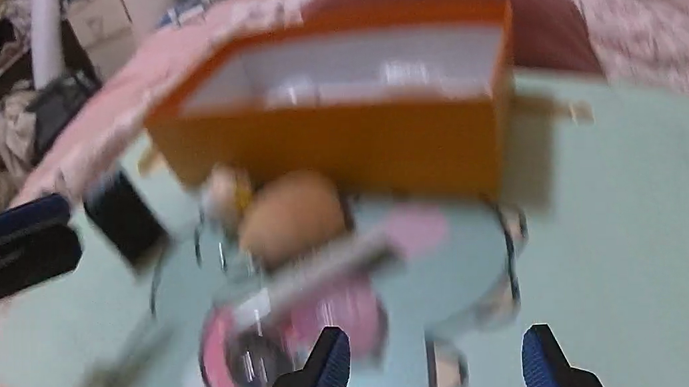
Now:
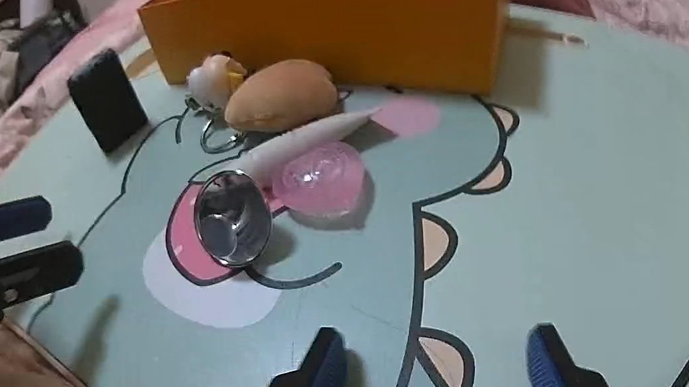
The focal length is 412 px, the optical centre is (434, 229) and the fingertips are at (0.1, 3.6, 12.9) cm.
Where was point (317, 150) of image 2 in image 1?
[331, 283]
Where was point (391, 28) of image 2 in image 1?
[391, 143]
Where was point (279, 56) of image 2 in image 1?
[285, 167]
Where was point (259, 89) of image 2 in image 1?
[269, 222]
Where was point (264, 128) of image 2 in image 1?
[277, 256]
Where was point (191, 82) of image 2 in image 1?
[202, 202]
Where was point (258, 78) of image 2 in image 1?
[266, 206]
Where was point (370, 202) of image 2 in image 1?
[385, 338]
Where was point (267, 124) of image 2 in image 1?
[280, 253]
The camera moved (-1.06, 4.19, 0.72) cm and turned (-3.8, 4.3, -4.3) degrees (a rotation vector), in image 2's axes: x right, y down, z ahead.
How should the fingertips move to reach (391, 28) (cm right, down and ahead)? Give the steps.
Same point in image 1: (391, 143)
Lens distortion: too large to triangulate
Estimated depth ~ 18.5 cm
Right of the camera ~ -2.1 cm
Down from the camera ~ -9.9 cm
From the fingertips = (right, down, depth) - fingertips = (-2.1, -9.9, 18.5) - (0.1, 3.6, 12.9) = (-2.2, -13.5, 5.6) cm
Would closing now pinch that exact spot? no
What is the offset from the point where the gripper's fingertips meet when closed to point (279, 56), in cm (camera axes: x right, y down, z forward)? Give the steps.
Same point in image 1: (285, 167)
Lens distortion: too large to triangulate
Estimated depth ~ 20.9 cm
Right of the camera ~ -8.9 cm
Down from the camera ~ -9.9 cm
From the fingertips = (right, down, depth) - fingertips = (-8.9, -9.9, 20.9) - (0.1, 3.6, 12.9) = (-9.0, -13.5, 8.0) cm
Would closing now pinch that exact spot? no
